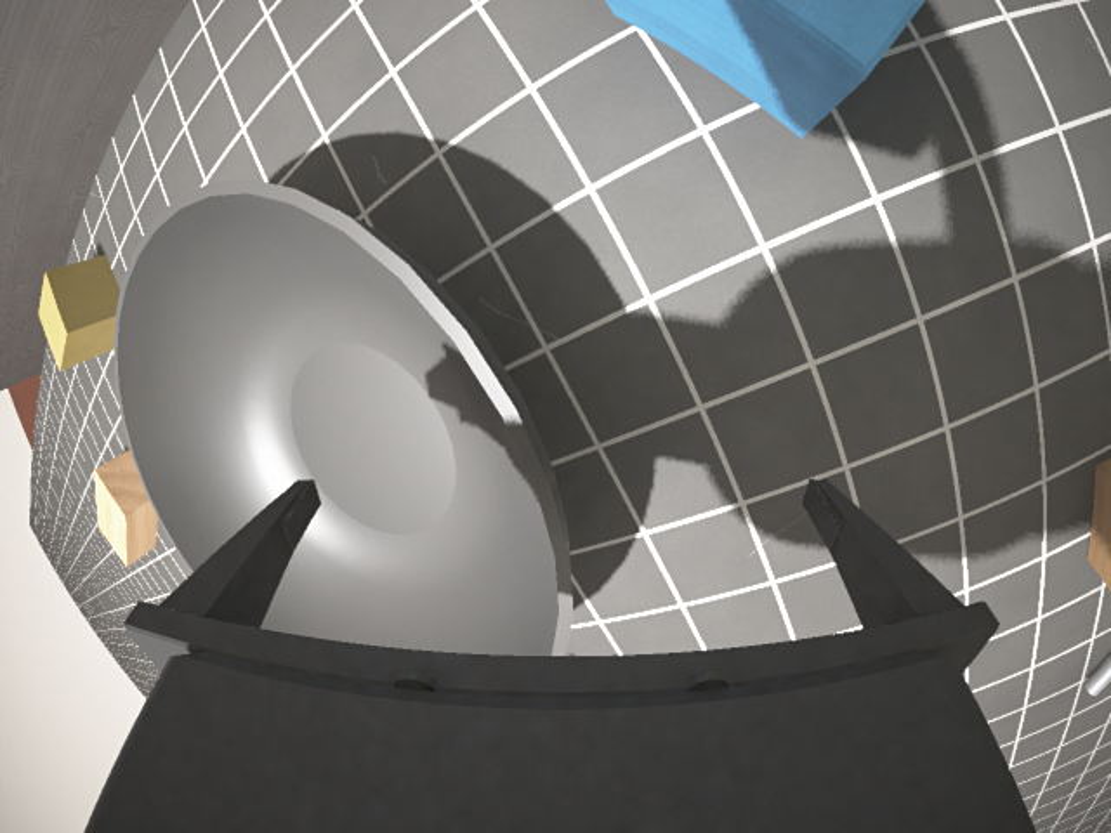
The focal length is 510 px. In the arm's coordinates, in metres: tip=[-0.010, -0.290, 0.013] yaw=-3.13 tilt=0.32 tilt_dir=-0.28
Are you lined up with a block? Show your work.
Block: at (78, 311)
Going straight down, the gripper lands at: (603, 425)
Error right in the picture ≈ -0.252 m
Error up in the picture ≈ 0.038 m
Picture right, in the arm's axes = (cos(yaw), sin(yaw)) = (cos(-3.13), sin(-3.13)) = (-1.000, -0.012)
Picture up, in the arm's axes = (-sin(yaw), cos(yaw)) = (0.012, -1.000)
Move = error right * picture right + error up * picture up = -0.252 * (-1.000, -0.012) + 0.038 * (0.012, -1.000) = (0.252, -0.035) m
Goal = tip + move = (-0.010, -0.290) + (0.252, -0.035) = (0.242, -0.325) m
Distance to move = sqrt(0.252^2 + (-0.035)^2) = 0.254 m
Lined up (within 0.02 m)? 0.254 >= 0.02, so no
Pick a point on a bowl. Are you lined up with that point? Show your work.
Bowl: at (346, 405)
Going straight down, the gripper lands at: (603, 425)
Error right in the picture ≈ -0.085 m
Error up in the picture ≈ -0.003 m
Picture right, in the arm's axes = (cos(yaw), sin(yaw)) = (cos(-3.13), sin(-3.13)) = (-1.000, -0.012)
Picture up, in the arm's axes = (-sin(yaw), cos(yaw)) = (0.012, -1.000)
Move = error right * picture right + error up * picture up = -0.085 * (-1.000, -0.012) + (-0.003) * (0.012, -1.000) = (0.085, 0.004) m
Goal = tip + move = (-0.010, -0.290) + (0.085, 0.004) = (0.075, -0.286) m
Distance to move = sqrt(0.085^2 + 0.004^2) = 0.085 m
Lined up (within 0.02 m)? 0.085 >= 0.02, so no
